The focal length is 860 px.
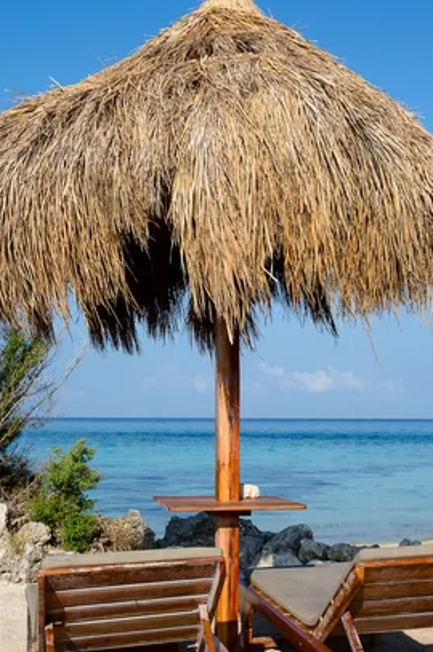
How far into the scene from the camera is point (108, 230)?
3906mm

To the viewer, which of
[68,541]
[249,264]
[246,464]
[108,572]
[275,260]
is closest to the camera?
[108,572]

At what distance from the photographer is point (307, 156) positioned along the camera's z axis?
3699mm

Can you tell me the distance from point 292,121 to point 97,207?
95 cm

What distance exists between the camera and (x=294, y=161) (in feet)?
12.1

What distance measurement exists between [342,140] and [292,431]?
44.4m

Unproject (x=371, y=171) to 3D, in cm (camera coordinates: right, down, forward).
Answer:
(70, -70, 389)

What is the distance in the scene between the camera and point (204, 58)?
4139mm

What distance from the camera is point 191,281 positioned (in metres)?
3.64

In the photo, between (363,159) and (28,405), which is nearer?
(363,159)

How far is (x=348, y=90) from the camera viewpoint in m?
4.09

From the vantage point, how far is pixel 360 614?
324cm

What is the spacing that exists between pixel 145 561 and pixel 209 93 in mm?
2037

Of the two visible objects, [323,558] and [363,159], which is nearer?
[363,159]

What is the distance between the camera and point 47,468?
6858 millimetres

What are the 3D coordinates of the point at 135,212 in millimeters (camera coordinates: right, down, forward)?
(-360, -504, 3841)

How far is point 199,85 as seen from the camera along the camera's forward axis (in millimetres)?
3965

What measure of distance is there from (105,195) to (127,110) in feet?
1.39

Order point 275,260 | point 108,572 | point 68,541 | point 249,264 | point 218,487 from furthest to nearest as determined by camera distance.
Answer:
1. point 68,541
2. point 275,260
3. point 218,487
4. point 249,264
5. point 108,572

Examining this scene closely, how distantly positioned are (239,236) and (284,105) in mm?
654

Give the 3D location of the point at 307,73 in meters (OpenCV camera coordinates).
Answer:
(0.42, -1.18, 4.02)

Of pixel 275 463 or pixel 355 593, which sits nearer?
pixel 355 593

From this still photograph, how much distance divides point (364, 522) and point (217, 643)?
29.8ft
